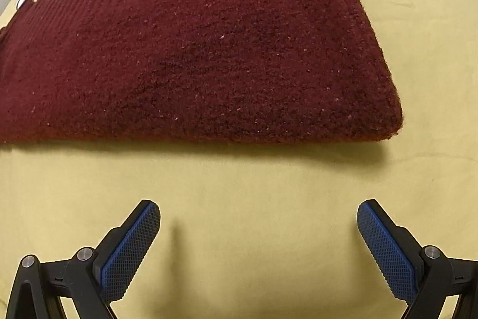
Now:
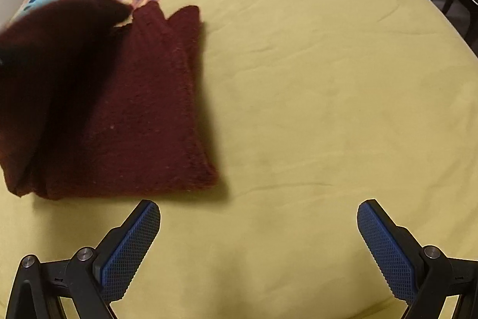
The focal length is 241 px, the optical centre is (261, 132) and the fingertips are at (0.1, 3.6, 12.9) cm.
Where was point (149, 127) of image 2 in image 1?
[290, 44]
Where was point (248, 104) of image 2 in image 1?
[402, 56]
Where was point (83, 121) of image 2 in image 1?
[164, 26]
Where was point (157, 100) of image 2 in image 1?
[302, 12]
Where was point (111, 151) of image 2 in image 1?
[218, 70]
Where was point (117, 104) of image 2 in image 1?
[230, 8]
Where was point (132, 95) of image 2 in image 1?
[256, 0]
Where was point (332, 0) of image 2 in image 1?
out of view
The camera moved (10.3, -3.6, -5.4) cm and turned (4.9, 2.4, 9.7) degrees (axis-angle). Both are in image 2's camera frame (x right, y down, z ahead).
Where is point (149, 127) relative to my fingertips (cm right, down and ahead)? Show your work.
Same point in image 1: (290, 44)
Lens distortion: too large to triangulate
Estimated depth ≈ 19.6 cm
Right of the camera ≈ -9.9 cm
Down from the camera ≈ -0.4 cm
Offset = (right, down, depth) − fingertips = (-9.9, -0.4, 19.6) − (0.1, 3.6, 12.9) = (-10.0, -4.0, 6.7) cm
Is that point where the fingertips would close? no
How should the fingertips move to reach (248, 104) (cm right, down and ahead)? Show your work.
Same point in image 1: (402, 56)
Lens distortion: too large to triangulate
Estimated depth ≈ 21.8 cm
Right of the camera = (x − centre x) × depth / focal length = (248 − 261) × 21.8 / 241 = -1.2 cm
Down from the camera = (y − centre y) × depth / focal length = (104 − 132) × 21.8 / 241 = -2.5 cm
Offset = (right, down, depth) − fingertips = (-1.2, -2.5, 21.8) − (0.1, 3.6, 12.9) = (-1.3, -6.1, 8.9) cm
Is that point where the fingertips would close? no
